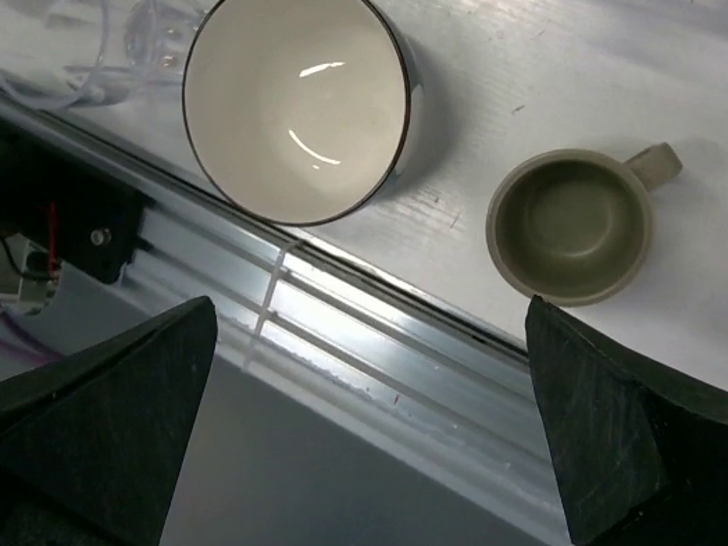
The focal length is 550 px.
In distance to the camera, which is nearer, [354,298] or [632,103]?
[632,103]

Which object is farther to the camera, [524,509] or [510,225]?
[524,509]

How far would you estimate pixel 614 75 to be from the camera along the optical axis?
246 millimetres

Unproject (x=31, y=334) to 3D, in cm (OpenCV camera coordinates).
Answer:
(-25.7, 4.7, 43.3)

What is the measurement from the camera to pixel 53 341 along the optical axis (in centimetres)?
42.7

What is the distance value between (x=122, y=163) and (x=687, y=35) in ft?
1.086

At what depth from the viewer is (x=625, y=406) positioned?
0.284ft

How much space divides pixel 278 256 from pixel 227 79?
0.110m

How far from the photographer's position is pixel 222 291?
1.172 feet

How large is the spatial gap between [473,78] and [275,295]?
0.173m

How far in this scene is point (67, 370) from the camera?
0.098 meters

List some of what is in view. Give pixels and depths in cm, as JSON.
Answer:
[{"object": "teal bowl", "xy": [300, 89], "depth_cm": 30.5}]

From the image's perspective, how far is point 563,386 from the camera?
11.8 centimetres

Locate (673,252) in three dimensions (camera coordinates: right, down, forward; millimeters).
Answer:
(149, -10, 255)

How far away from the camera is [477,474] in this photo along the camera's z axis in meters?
0.321

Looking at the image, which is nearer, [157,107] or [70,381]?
[70,381]

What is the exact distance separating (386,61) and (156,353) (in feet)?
0.716

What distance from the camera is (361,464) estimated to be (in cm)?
34.9
